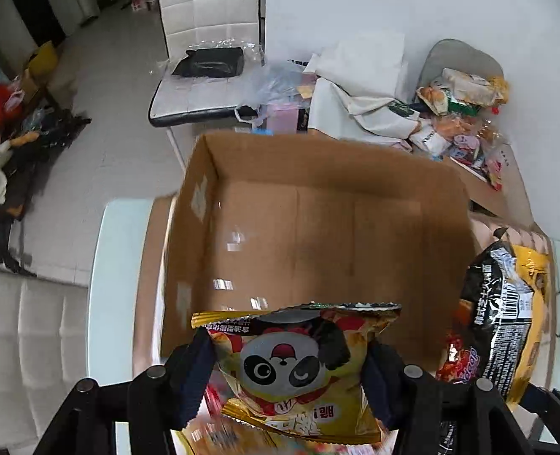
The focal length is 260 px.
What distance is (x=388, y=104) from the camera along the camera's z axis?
0.778 metres

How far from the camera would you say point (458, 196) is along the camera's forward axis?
11.05 inches

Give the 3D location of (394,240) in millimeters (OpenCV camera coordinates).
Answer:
(170, 17, 356)

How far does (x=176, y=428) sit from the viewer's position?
5.7 cm

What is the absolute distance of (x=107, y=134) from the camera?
4.246 ft

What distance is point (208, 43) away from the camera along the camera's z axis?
87.3cm

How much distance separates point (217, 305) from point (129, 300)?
0.457ft

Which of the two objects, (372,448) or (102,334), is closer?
(372,448)

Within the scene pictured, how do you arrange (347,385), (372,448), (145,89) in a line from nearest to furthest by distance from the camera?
(347,385)
(372,448)
(145,89)

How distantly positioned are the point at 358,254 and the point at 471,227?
16.1 centimetres

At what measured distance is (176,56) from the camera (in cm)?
87.4

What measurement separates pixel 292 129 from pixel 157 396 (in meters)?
0.865

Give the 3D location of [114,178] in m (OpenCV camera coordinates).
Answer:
(-0.897, -0.290, 1.191)

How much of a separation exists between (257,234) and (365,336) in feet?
0.876

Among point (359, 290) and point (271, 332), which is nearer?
point (271, 332)

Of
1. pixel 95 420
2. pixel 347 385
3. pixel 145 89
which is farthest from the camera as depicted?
pixel 145 89

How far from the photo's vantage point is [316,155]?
304 millimetres

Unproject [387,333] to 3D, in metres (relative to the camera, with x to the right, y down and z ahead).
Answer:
(0.148, 0.142, 0.310)

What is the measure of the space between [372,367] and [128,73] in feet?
7.457

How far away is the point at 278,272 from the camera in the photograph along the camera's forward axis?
334mm

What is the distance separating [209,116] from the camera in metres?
0.827

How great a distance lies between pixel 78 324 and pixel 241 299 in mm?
544

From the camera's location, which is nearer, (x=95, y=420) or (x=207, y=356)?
(x=95, y=420)
